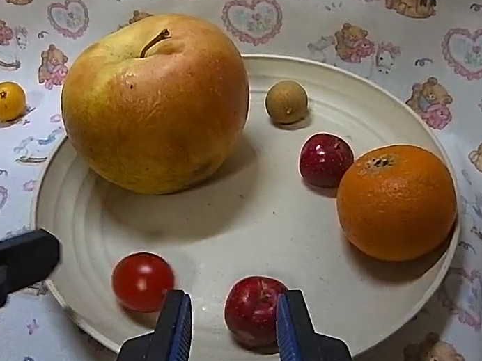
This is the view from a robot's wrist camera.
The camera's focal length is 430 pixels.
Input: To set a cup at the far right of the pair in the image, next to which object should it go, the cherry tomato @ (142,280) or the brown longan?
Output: The brown longan
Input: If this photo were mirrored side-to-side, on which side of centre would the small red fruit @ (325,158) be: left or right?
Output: Left
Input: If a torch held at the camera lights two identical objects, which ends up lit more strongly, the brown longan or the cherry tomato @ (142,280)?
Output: The cherry tomato
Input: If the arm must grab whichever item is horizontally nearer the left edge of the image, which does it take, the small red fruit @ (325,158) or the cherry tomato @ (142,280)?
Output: The cherry tomato
